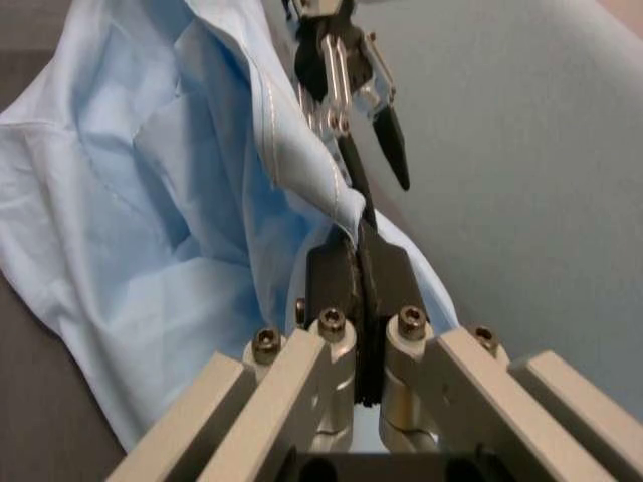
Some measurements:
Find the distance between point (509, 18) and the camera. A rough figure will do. About 51 cm.
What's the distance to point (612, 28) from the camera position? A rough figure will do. About 46 cm.
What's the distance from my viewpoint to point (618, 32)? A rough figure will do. About 46 cm.
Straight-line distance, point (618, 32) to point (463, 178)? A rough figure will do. About 25 cm.
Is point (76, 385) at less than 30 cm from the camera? Yes.
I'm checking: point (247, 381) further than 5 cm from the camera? Yes.
